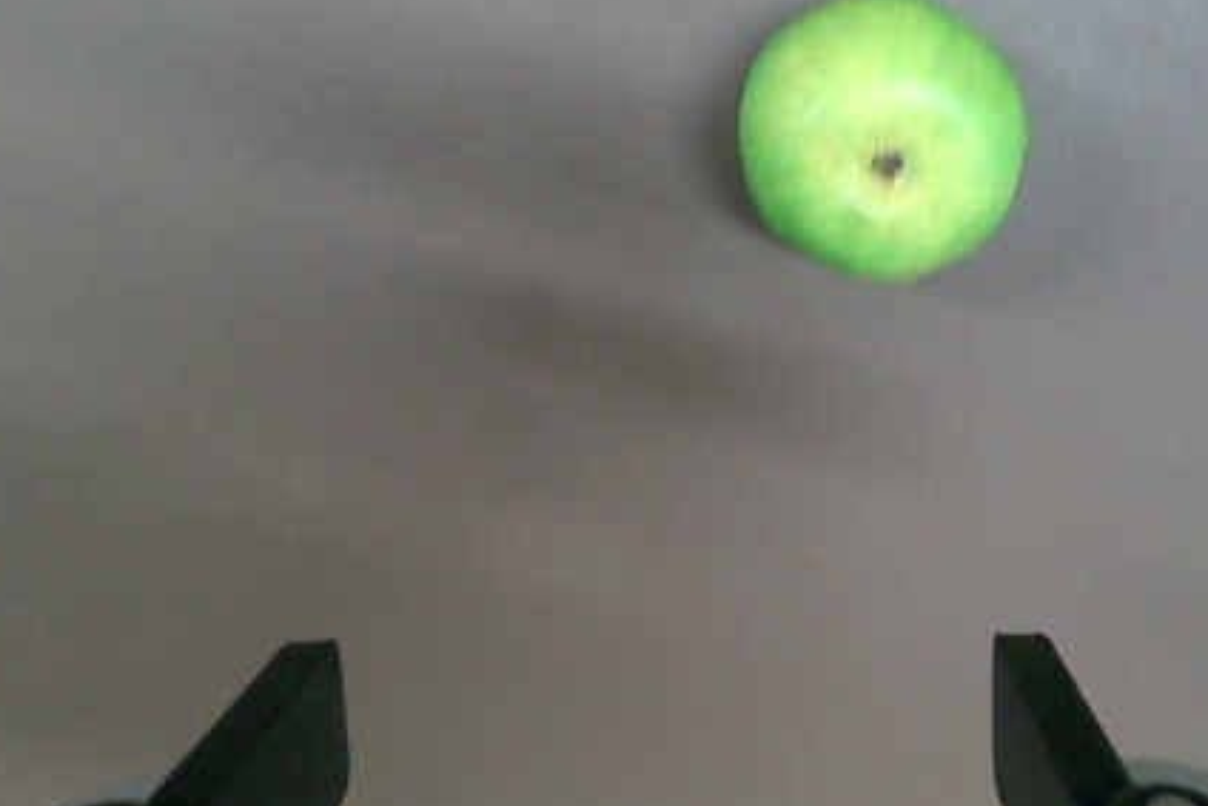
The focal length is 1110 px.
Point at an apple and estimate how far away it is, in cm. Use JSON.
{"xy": [884, 129], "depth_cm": 26.8}
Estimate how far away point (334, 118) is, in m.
0.350
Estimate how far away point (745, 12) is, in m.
0.332
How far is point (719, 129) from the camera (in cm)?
34.0
